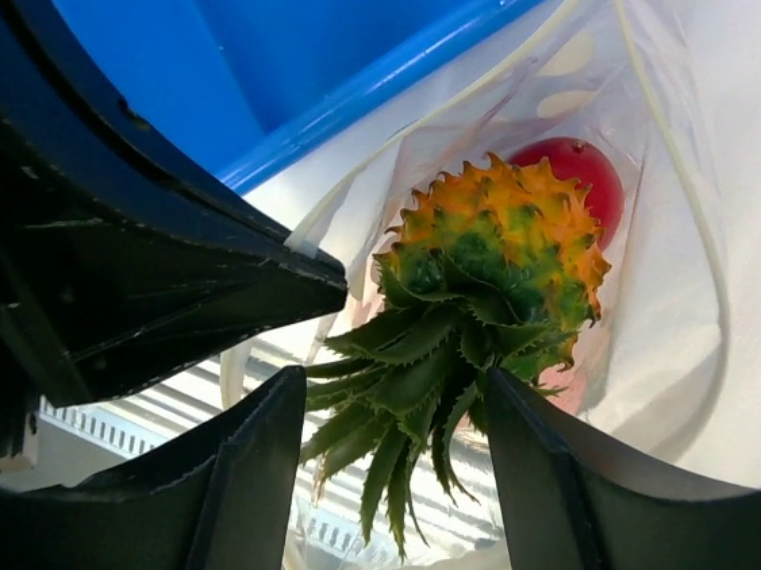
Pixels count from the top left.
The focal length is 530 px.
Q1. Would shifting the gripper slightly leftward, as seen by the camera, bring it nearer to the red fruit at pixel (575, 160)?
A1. No.

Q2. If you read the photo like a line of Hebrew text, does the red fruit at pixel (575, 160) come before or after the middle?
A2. Before.

